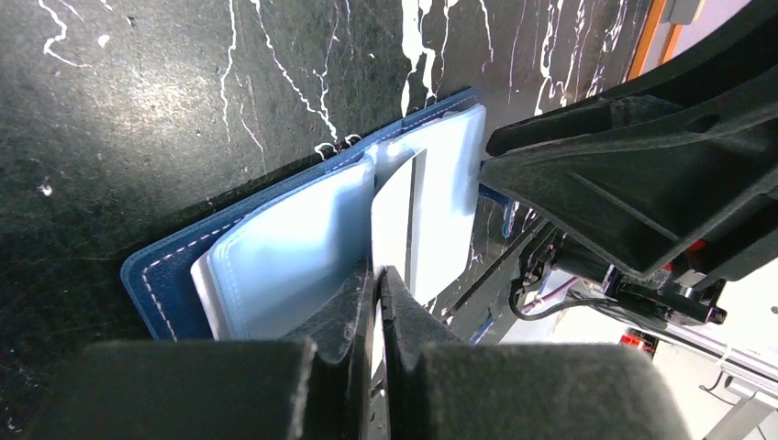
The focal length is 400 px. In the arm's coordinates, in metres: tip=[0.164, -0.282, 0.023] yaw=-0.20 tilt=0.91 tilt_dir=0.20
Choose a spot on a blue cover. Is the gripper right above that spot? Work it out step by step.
Blue cover: pixel (155, 269)
Where the gripper would land: (351, 258)
Offset right in the picture ≈ -0.067 m
Offset up in the picture ≈ 0.037 m, after correcting for the viewing angle (in raw pixels, the point is below the landing spot)
Picture right, in the arm's axes = (cos(yaw), sin(yaw)) = (cos(-0.20), sin(-0.20)) = (0.980, -0.199)
Picture up, in the arm's axes = (-sin(yaw), cos(yaw)) = (0.199, 0.980)
Move = offset right × picture right + offset up × picture up = -0.067 × (0.980, -0.199) + 0.037 × (0.199, 0.980) = (-0.058, 0.050) m
Goal = tip + move = (0.164, -0.282) + (-0.058, 0.050) = (0.106, -0.232) m
Length of the move = √((-0.058)² + 0.050²) = 0.077 m
Lined up (within 0.02 m)? 0.077 ≥ 0.02, so no
